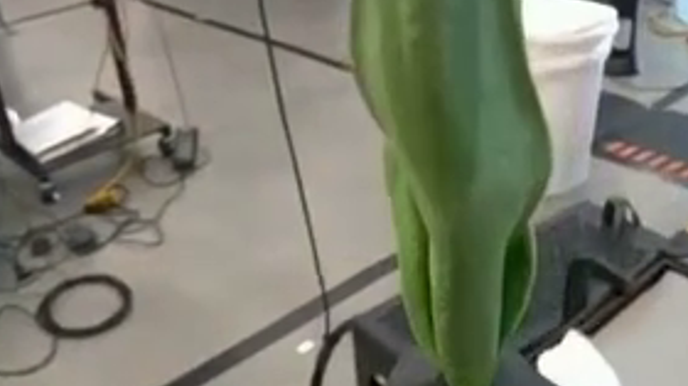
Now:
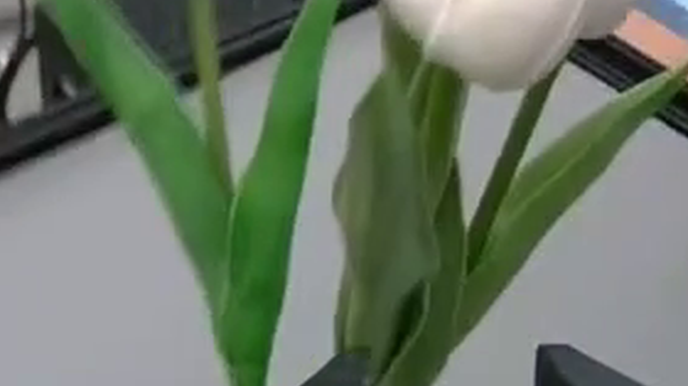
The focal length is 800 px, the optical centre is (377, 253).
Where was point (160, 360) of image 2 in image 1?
out of view
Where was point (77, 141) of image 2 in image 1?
out of view
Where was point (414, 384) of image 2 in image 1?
out of view
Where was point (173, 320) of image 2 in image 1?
out of view
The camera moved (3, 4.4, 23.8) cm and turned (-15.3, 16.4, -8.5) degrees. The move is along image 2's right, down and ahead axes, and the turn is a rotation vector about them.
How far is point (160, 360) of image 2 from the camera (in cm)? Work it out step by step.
In image 1: out of view, so can't triangulate
Depth ≈ 39.2 cm
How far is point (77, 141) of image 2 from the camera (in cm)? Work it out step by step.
In image 1: out of view, so can't triangulate
Depth ≈ 47.7 cm
